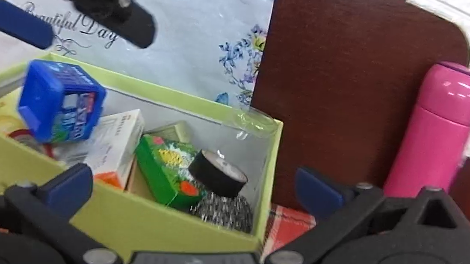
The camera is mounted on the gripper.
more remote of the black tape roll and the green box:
The black tape roll
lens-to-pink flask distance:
8 in
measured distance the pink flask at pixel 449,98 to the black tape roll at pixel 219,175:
8 in
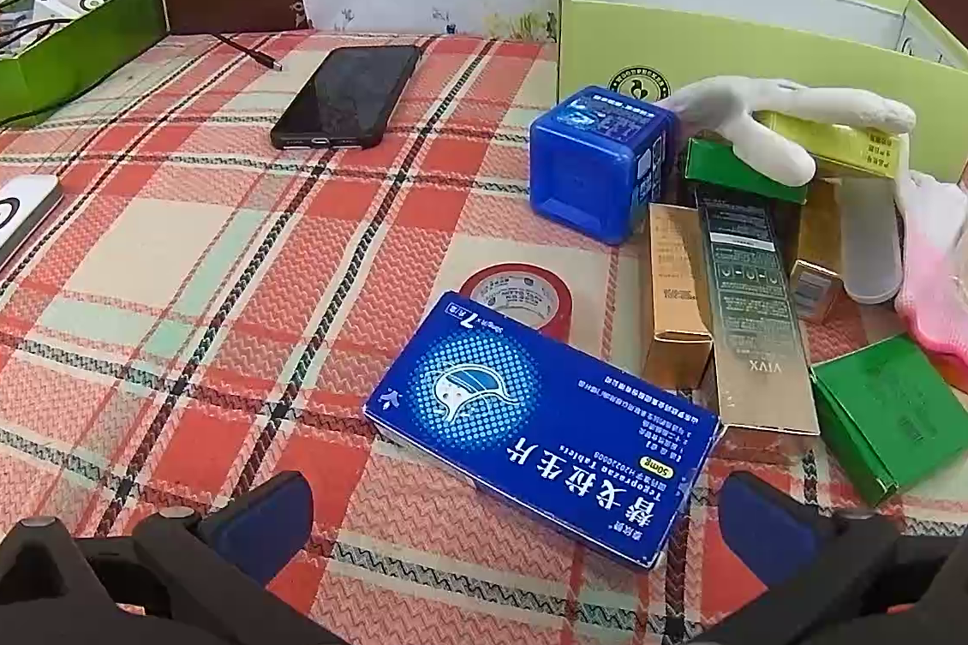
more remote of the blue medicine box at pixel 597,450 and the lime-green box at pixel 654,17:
The lime-green box
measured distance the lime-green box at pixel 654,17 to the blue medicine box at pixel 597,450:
9 in
